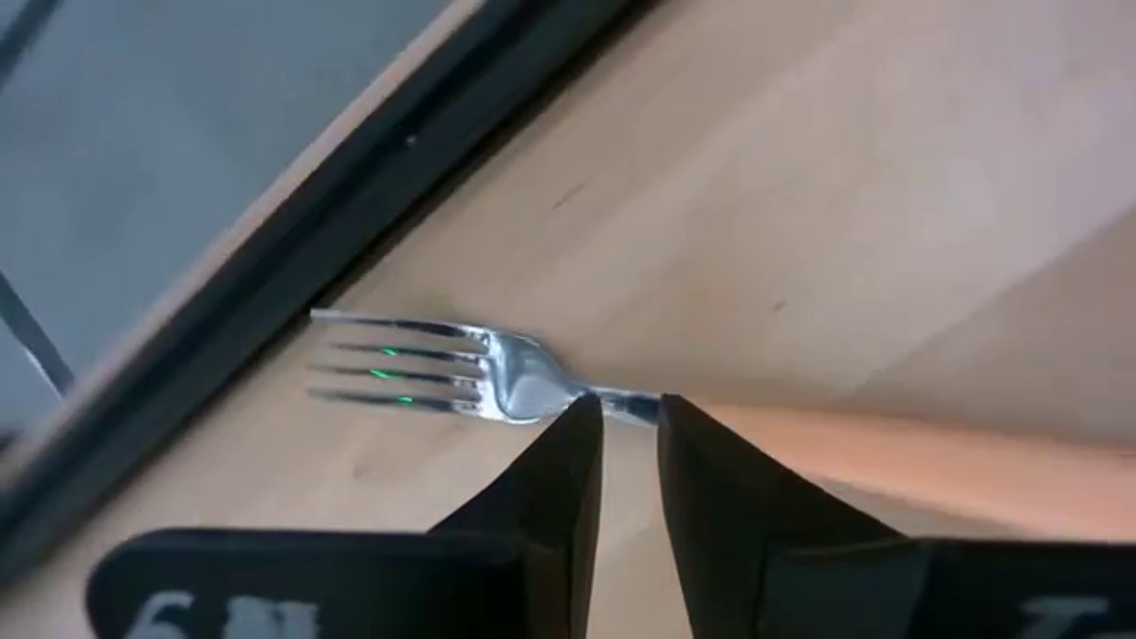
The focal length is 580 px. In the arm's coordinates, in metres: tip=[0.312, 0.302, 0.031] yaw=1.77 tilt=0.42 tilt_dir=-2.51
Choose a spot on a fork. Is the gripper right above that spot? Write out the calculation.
Fork: at (528, 377)
Going straight down, the gripper lands at: (636, 410)
Error right in the picture ~ -0.026 m
Error up in the picture ~ 0.007 m
Picture right, in the arm's axes = (cos(yaw), sin(yaw)) = (cos(1.77), sin(1.77)) = (-0.198, 0.980)
Picture up, in the arm's axes = (-sin(yaw), cos(yaw)) = (-0.980, -0.198)
Move = error right * picture right + error up * picture up = -0.026 * (-0.198, 0.980) + 0.007 * (-0.980, -0.198) = (-0.002, -0.027) m
Goal = tip + move = (0.312, 0.302) + (-0.002, -0.027) = (0.310, 0.275) m
Distance to move = sqrt((-0.002)**2 + (-0.027)**2) = 0.027 m
Lined up (within 0.02 m)? 0.027 >= 0.02, so no
